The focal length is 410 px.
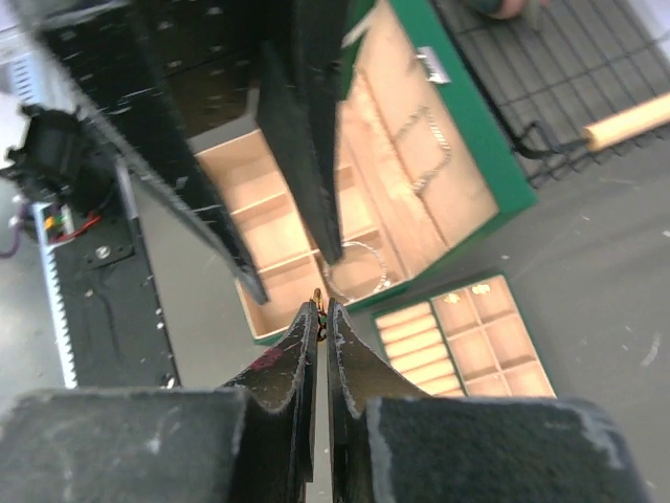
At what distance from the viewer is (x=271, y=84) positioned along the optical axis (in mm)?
146

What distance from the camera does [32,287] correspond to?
0.507 metres

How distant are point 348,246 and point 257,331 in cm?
14.5

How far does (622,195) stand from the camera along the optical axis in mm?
480

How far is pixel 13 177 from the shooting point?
1.316ft

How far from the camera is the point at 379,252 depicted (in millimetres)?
476

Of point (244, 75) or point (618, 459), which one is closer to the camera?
point (618, 459)

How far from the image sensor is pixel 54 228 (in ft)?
1.716

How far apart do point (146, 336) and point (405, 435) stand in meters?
0.511

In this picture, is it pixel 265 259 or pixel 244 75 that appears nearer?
pixel 244 75

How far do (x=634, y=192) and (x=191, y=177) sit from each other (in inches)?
21.11

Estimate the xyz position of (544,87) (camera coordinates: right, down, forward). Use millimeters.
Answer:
(263, -210, 509)

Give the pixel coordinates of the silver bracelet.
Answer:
(361, 264)

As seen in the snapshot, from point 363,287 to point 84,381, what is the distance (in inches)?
13.55

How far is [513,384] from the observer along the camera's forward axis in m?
0.438

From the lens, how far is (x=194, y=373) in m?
0.471

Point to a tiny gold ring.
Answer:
(318, 294)

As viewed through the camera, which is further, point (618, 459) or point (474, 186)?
point (474, 186)

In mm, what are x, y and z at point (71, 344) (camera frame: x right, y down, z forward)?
(-315, 107, 485)
